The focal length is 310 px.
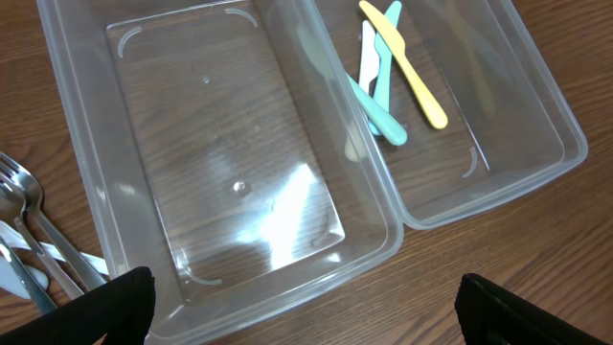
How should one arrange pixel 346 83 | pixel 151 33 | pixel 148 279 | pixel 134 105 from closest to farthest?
pixel 148 279, pixel 346 83, pixel 134 105, pixel 151 33

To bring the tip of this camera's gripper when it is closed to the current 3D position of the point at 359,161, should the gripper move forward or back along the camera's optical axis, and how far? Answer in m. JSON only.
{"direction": "forward", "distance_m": 0.151}

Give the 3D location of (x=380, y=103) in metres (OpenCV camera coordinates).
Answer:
(0.079, -0.076, 0.340)

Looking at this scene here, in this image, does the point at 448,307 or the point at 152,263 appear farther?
the point at 448,307

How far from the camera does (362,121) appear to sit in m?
0.231

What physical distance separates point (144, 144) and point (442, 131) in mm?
316

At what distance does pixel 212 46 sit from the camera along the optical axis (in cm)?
33.3

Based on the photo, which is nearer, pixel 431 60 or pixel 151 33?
pixel 151 33

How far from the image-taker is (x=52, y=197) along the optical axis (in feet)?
0.907

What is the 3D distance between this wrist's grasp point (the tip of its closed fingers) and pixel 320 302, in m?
0.215

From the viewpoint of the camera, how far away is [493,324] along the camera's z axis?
0.077 meters

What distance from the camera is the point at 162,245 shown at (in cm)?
27.7

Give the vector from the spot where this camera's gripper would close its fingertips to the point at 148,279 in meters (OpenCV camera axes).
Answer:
(-0.047, -0.002, -0.003)

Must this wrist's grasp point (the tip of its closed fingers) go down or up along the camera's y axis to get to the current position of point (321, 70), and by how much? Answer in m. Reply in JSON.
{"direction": "up", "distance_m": 0.119}

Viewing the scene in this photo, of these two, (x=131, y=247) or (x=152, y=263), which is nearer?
(x=131, y=247)

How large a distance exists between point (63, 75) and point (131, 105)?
3.99 inches

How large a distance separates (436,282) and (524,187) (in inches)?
5.04

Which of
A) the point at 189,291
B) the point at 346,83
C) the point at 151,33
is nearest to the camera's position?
the point at 346,83

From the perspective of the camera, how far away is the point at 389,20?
0.363 metres

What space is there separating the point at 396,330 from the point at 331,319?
0.209 ft

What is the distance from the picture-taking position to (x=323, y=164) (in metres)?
0.320

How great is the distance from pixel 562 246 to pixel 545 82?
0.191 metres

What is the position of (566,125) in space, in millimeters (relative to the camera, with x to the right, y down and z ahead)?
(222, -42, 264)

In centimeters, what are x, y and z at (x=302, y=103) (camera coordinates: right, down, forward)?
(-0.6, -7.5, 33.1)

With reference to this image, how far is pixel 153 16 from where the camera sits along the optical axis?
0.328 m

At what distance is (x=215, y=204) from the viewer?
29.6 cm

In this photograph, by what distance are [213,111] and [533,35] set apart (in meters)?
0.419
